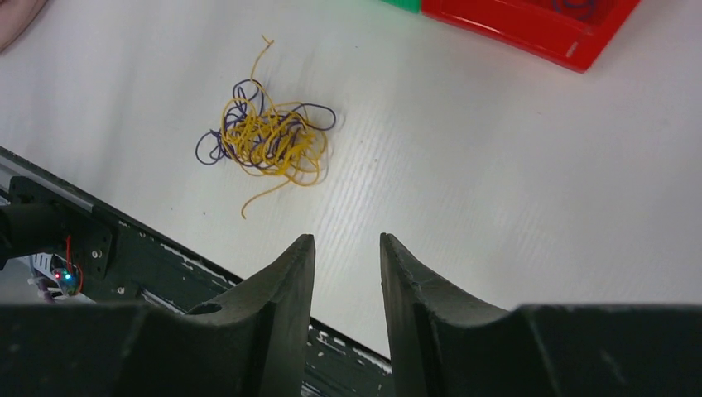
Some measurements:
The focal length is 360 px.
(1) Along the approach axis only, how far from the fingertips to the red plastic tray at (522, 22)? I need it in centimeters. A rough figure will do.
Solution: 15 cm.
(2) Test item: indicate whether the red plastic tray at (522, 22) is located left or right of the gripper.
Solution: Right.
